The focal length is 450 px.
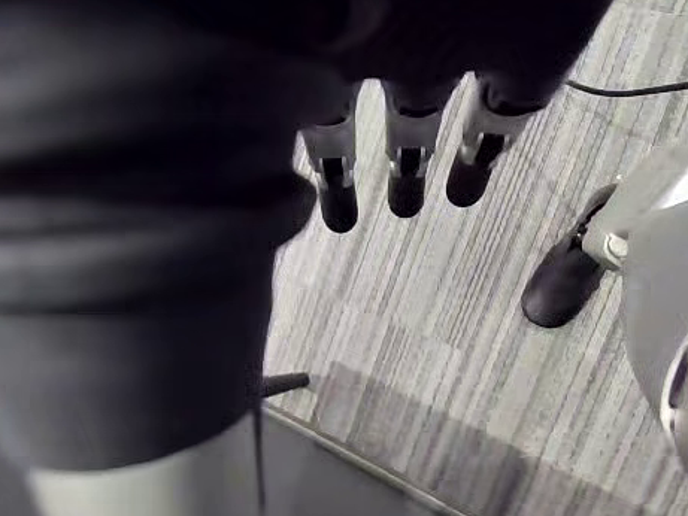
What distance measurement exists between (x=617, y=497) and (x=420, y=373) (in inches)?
11.00

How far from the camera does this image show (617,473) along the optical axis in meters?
0.514

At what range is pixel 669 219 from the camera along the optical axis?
20.4 centimetres

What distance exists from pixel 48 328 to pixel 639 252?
239 mm

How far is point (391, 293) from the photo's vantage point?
0.650m

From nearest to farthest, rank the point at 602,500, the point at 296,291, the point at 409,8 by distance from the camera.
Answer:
the point at 409,8, the point at 602,500, the point at 296,291

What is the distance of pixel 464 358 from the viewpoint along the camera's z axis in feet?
1.964

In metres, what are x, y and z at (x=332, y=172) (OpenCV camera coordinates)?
(-0.004, -0.029, 0.157)

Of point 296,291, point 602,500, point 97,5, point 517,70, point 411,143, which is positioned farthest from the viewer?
point 296,291

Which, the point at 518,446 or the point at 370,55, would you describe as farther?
the point at 518,446

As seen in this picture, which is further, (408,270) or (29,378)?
(408,270)

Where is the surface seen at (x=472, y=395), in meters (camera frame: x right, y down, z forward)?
(0.173, 0.186, 0.589)

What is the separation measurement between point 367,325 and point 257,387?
600 mm

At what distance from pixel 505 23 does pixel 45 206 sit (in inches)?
2.69

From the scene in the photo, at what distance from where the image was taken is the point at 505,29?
74 millimetres

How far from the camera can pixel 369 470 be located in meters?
0.375

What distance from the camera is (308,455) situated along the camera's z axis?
0.357 metres

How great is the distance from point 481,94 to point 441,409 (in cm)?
56.0

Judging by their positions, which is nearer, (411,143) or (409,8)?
(409,8)

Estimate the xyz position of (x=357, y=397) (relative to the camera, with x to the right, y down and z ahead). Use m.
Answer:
(0.019, 0.209, 0.654)

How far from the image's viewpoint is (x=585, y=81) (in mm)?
579

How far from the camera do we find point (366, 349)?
656 mm

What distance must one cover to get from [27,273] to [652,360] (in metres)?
0.166
